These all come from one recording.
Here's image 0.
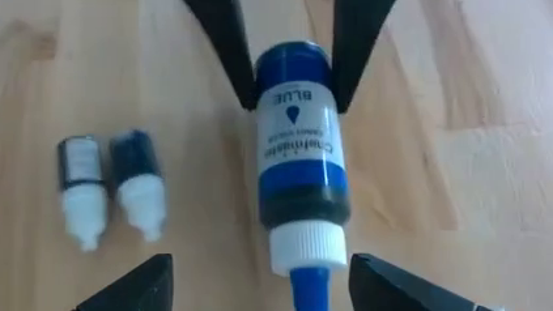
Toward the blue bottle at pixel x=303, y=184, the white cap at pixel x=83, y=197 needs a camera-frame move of 8.3 centimetres to the right, 0.3 centimetres up and 3.4 centimetres back.
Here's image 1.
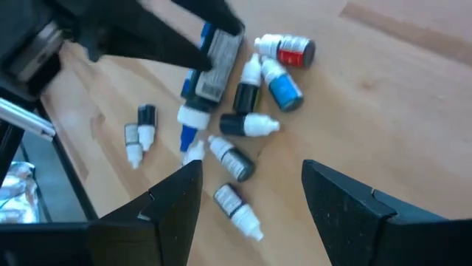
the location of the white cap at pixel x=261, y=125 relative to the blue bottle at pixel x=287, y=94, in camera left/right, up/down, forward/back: 1.8 centimetres to the left, 2.1 centimetres down and 1.0 centimetres forward
